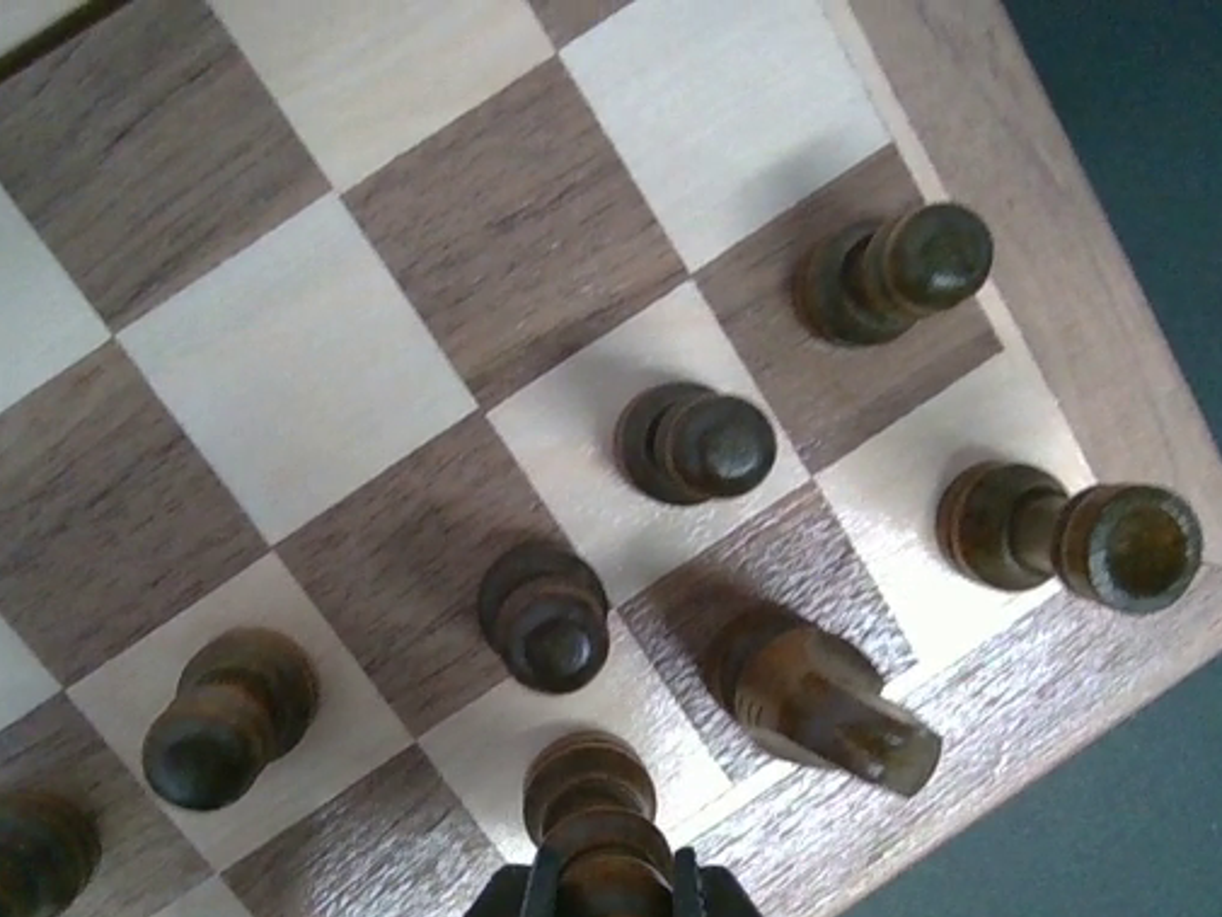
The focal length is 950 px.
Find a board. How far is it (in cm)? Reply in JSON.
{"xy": [260, 313], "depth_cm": 11.0}
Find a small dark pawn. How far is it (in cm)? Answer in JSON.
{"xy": [874, 279], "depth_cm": 9.9}
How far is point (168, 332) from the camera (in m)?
0.11
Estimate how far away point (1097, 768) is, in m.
0.16
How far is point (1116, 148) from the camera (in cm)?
14.6
